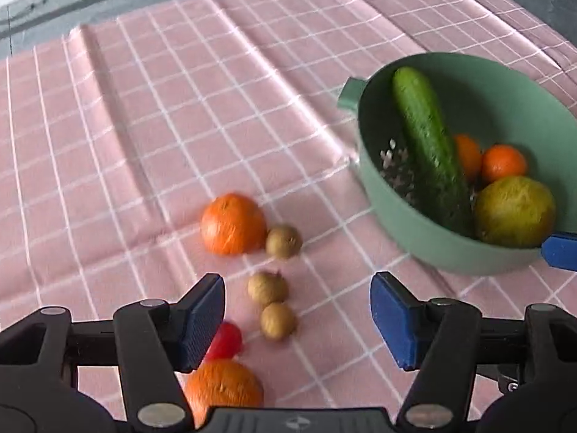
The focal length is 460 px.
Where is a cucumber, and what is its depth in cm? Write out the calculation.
Location: (441, 184)
Edges: (413, 157), (455, 147)
Span in pixels = √((455 - 413)² + (157 - 147)²) = 43 px
Actual span ≈ 3.2 cm
Distance = focal length · actual span / span in pixels = 460 · 3.2 / 43 = 34.2 cm
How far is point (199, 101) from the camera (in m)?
0.43
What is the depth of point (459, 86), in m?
0.38
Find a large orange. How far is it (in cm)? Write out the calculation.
Location: (231, 225)
Edges: (200, 229), (264, 218)
Span in pixels = √((264 - 200)² + (229 - 218)²) = 65 px
Actual span ≈ 4.4 cm
Distance = focal length · actual span / span in pixels = 460 · 4.4 / 65 = 31.1 cm
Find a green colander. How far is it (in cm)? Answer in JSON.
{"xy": [493, 104], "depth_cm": 38.0}
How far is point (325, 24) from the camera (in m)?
0.53
